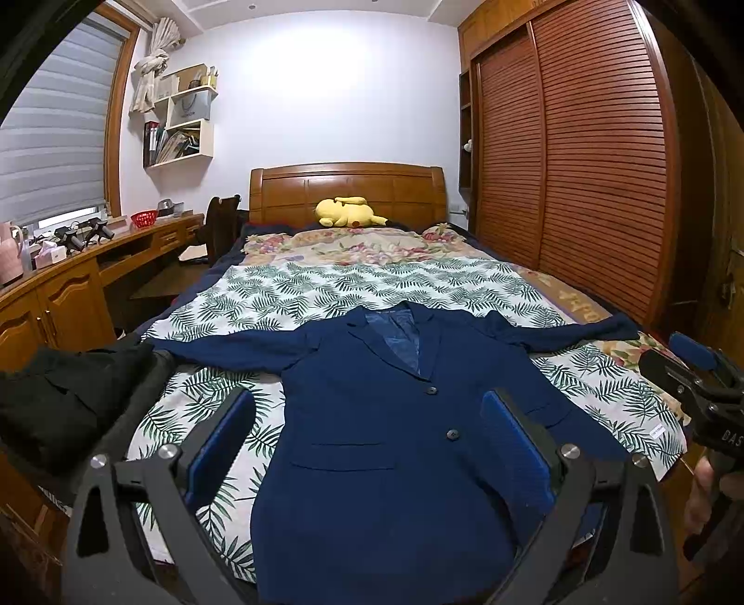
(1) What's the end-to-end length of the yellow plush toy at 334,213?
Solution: 38.1cm
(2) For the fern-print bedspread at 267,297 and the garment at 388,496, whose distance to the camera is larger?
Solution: The fern-print bedspread
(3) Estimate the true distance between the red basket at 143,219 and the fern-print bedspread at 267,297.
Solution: 140.1cm
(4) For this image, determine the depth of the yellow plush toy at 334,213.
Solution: 174.8cm
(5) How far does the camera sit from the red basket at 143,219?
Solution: 137.5cm
